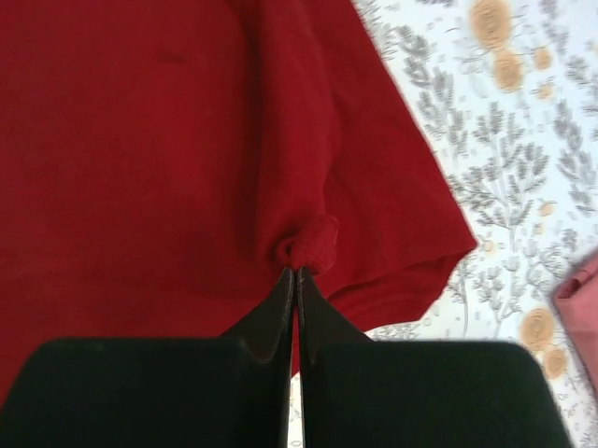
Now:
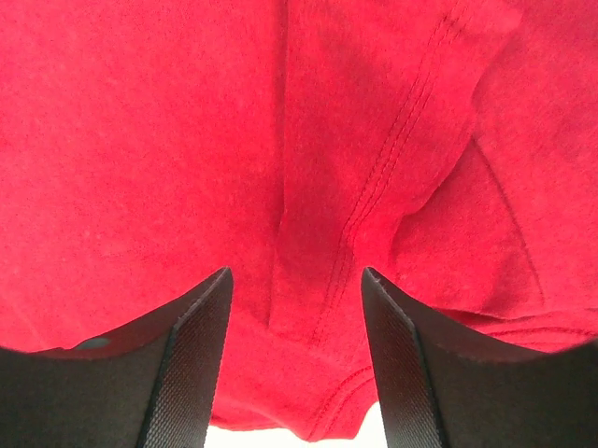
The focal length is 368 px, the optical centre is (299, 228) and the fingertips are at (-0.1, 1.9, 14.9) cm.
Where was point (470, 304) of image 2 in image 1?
[344, 277]
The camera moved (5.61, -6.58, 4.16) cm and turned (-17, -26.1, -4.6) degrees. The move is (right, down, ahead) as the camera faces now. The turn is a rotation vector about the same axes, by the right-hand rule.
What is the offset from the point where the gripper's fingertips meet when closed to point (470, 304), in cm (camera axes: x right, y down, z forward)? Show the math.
Match in image 1: (344, 277)
Lens distortion: small
Corrected for the turn = (344, 277) rotated by (17, 26.1, 4.6) degrees = (540, 176)
Disparity in y = 176 - 304 = -128 px
Pixels from centre = 176 - 228 = -52 px
Depth = (focal length * move down - pixels from centre * move ahead) / disparity = (368 * (-6.58) - (-52) * 4.16) / (-128) = (-2421.44 - (-216.32)) / (-128) = -2205.12 / (-128) = 17.2 cm
Right of the camera = (x - centre x) * depth / focal length = (470 - 299) * 17.2 / 368 = 8.0 cm
Down from the camera = (y - centre y) * depth / focal length = (304 - 228) * 17.2 / 368 = 3.6 cm
From the fingertips = (right, down, depth) - fingertips = (8.0, 3.6, 17.2) - (-0.1, 1.9, 14.9) = (8.1, 1.7, 2.3) cm
If I closed now, would that point be between the fingertips? no
